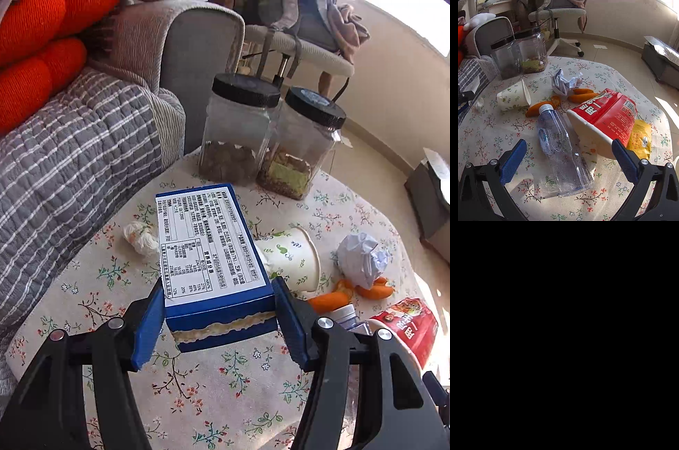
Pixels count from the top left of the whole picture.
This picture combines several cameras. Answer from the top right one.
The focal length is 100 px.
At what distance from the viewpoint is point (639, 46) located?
109.7cm

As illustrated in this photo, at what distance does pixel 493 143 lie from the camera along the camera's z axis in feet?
0.656

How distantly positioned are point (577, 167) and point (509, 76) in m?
0.377

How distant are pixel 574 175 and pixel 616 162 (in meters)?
0.094

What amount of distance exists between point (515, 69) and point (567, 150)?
13.61 inches

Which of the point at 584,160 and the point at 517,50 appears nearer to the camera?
the point at 584,160

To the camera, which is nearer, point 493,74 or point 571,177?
point 571,177

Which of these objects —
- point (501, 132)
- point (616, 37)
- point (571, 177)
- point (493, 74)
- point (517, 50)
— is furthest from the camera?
point (616, 37)

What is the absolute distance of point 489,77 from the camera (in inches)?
12.98

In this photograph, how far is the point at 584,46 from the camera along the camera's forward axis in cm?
113.0

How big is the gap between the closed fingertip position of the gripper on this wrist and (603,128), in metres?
0.046

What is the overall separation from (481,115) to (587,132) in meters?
0.319

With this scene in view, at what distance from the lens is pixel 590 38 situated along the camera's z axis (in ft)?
4.339

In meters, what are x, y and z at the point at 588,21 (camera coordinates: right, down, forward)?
(0.285, -1.331, 1.135)

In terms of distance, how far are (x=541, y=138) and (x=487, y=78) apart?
0.373m

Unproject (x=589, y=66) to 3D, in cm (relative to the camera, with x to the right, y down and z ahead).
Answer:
(7.5, -16.0, 35.8)

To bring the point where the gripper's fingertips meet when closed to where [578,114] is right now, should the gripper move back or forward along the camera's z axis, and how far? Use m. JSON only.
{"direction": "forward", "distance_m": 0.034}

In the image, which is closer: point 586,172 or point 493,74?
point 586,172

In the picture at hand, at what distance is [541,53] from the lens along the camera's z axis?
0.321 metres

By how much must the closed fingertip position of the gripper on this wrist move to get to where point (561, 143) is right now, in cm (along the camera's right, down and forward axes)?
(-1.3, 1.4, 3.0)

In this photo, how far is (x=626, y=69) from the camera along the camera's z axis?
2.704ft

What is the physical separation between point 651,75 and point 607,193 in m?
1.159

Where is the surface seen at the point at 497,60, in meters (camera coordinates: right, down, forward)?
(-0.264, -0.186, 0.289)

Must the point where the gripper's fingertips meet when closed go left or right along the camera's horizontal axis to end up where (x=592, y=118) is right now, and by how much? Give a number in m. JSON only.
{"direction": "right", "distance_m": 0.032}

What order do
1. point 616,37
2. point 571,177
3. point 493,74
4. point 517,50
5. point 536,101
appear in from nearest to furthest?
point 571,177
point 536,101
point 517,50
point 493,74
point 616,37

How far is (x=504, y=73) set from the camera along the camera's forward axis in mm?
334

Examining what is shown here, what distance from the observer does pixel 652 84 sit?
713 millimetres
